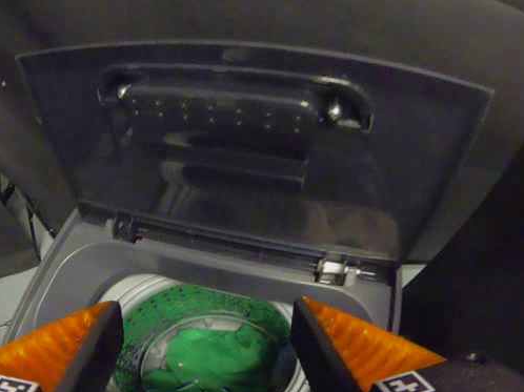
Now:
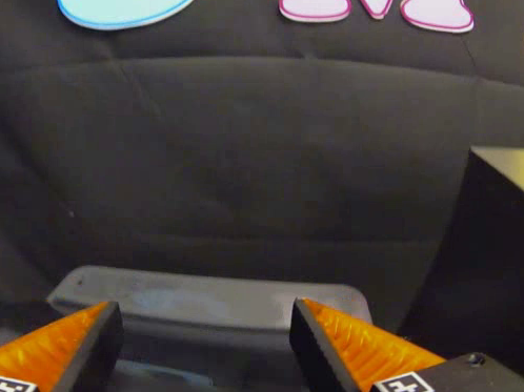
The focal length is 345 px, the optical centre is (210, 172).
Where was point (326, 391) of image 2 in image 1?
on the gripper
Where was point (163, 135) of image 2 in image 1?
[199, 29]
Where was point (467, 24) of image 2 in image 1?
out of view
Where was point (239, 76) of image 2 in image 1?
out of view
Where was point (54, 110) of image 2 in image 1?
[80, 5]
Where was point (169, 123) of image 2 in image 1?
[206, 17]
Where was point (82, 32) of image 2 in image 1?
out of view
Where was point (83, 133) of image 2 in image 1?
[113, 27]
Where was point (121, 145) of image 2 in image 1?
[154, 39]
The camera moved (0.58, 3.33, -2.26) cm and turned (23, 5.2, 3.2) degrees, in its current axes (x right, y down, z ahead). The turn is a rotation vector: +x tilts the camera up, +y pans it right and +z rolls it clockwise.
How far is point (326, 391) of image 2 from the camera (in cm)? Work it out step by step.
Same point in image 1: it moves with the camera, so can't triangulate
Depth ~ 8.7 cm
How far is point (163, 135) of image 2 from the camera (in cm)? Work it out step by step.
Same point in image 1: (199, 29)
Lens distortion: too large to triangulate
Depth ~ 59.5 cm
